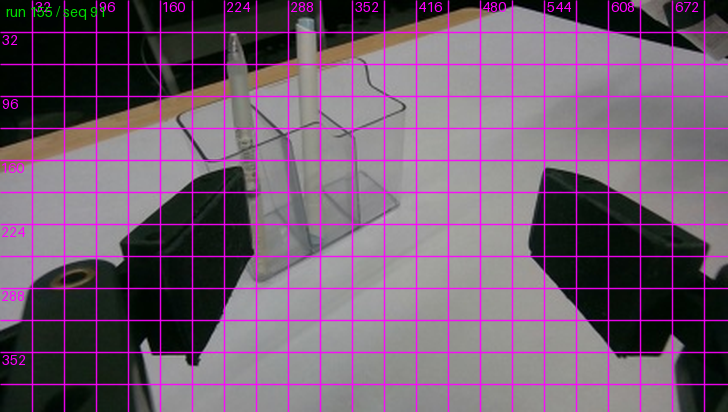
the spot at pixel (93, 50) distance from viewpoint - 152.8 cm
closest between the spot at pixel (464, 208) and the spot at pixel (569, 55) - the spot at pixel (464, 208)
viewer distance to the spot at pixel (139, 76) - 163.5 cm
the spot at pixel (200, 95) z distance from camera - 49.8 cm
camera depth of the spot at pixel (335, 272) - 25.3 cm
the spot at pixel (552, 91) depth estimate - 42.4 cm
